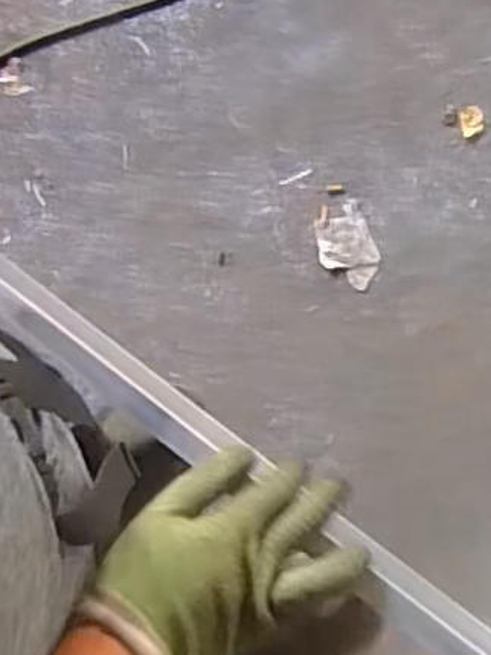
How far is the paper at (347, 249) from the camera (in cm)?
146.3
